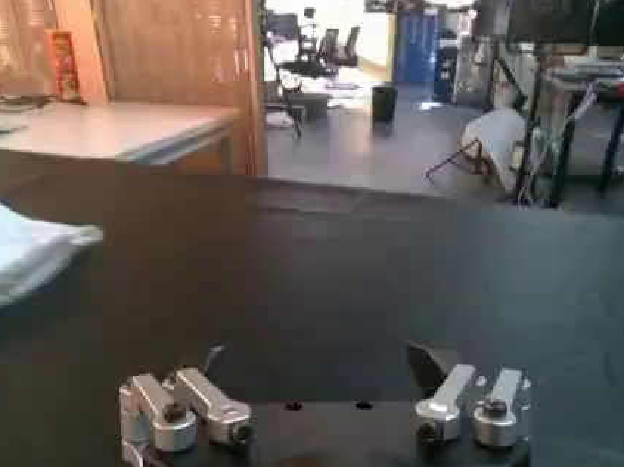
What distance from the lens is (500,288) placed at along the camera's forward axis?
45.0 cm

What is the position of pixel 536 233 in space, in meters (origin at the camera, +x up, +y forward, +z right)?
(0.000, 0.562, 0.258)

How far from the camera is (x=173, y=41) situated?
1.550m

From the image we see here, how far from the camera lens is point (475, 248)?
529mm

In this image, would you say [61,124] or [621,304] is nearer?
[621,304]

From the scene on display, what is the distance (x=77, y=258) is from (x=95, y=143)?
1.802ft

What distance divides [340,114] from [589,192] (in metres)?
3.137

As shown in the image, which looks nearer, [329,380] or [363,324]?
[329,380]

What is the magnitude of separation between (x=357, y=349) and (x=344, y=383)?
0.040 m

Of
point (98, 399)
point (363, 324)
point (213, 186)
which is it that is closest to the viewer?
point (98, 399)

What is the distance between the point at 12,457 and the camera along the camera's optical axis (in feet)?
0.884

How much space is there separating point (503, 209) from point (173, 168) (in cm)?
51.8

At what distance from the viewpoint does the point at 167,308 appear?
419 mm

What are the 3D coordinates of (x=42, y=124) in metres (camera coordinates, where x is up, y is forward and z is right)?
(0.268, 1.152, -0.663)

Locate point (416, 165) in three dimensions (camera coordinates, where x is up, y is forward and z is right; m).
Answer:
(0.531, 3.807, 0.815)

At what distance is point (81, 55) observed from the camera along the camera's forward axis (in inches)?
63.19

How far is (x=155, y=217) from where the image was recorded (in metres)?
0.614

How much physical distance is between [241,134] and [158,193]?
712 mm

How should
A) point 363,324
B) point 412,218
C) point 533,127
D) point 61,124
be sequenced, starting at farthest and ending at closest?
point 533,127 → point 61,124 → point 412,218 → point 363,324

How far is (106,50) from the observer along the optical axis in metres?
1.576

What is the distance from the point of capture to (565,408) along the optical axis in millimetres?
312

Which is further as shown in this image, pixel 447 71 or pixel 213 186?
pixel 447 71

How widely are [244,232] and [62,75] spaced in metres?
1.224
